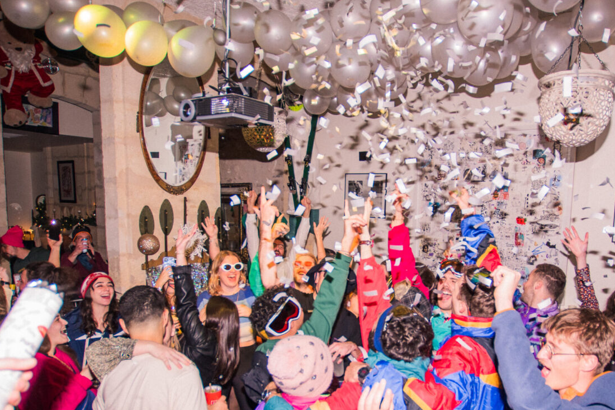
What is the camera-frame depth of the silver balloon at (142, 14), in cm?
348.2
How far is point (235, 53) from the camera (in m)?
3.78
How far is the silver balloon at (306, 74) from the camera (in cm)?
388.3
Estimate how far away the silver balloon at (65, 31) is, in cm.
324.8
